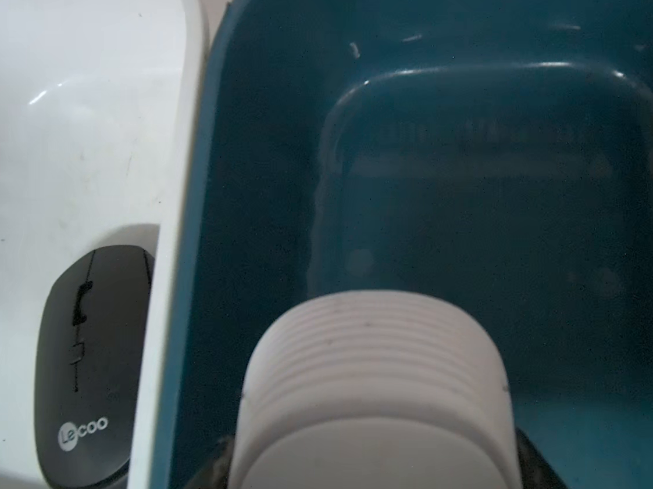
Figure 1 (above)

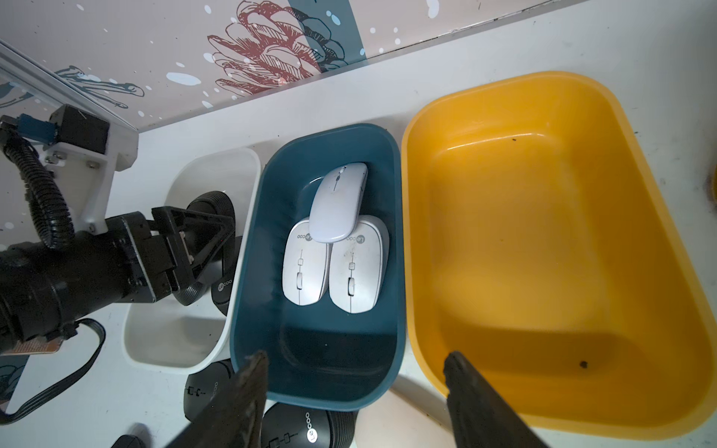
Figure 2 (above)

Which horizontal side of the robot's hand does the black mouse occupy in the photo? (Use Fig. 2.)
Left

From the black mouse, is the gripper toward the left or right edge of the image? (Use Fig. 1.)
Right

